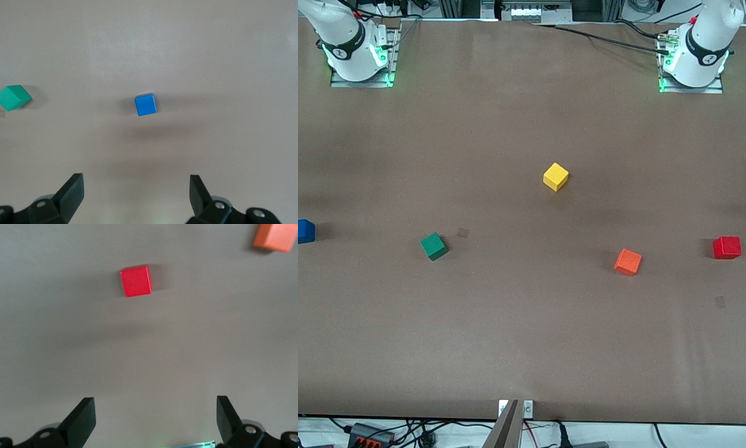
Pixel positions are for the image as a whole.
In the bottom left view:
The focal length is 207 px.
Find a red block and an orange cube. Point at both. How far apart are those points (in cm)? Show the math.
Red block: pixel (136, 280), depth ≈ 37.0 cm
Orange cube: pixel (277, 233), depth ≈ 35.0 cm
Difference in the image plane ≈ 25.6 cm
Depth difference = 37.0 - 35.0 = 2.0 cm
Straight-line distance = √(difference in the image plane² + depth difference²) = √(25.6² + 2.0²) = 25.7 cm
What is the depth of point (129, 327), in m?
0.452
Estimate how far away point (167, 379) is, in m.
0.510
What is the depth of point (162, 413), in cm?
55.2
